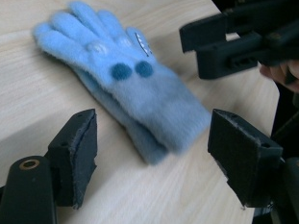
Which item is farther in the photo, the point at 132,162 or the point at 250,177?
the point at 132,162

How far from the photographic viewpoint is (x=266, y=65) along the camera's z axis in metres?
0.141

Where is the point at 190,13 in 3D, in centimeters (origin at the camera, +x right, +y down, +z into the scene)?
(6.0, -14.5, 30.9)

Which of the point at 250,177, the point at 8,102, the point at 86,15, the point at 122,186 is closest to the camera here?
the point at 250,177

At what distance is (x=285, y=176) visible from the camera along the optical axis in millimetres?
66

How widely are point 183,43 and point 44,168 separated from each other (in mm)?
160

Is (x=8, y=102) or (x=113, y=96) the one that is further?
(x=113, y=96)

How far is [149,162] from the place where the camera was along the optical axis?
0.138 meters

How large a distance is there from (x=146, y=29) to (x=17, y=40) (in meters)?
0.131

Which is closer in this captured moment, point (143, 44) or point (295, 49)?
point (295, 49)

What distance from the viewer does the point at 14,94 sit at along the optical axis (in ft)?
0.365

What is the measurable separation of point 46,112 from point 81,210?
2.29 inches

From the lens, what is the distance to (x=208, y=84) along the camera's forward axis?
9.84 inches

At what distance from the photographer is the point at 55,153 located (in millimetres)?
66

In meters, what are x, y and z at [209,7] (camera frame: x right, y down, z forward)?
(0.102, -0.181, 0.366)

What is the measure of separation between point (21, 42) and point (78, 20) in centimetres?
4.6

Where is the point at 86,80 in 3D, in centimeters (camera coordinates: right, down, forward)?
(-4.2, -2.1, 13.6)

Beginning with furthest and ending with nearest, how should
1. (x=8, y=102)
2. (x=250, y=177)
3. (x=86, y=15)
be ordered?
1. (x=86, y=15)
2. (x=8, y=102)
3. (x=250, y=177)

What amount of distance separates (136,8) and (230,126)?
7.48 inches

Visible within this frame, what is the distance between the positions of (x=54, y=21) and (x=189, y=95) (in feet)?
0.356

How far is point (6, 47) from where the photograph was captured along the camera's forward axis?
0.119 meters

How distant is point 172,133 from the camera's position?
0.131m

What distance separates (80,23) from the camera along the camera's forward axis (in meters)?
0.142
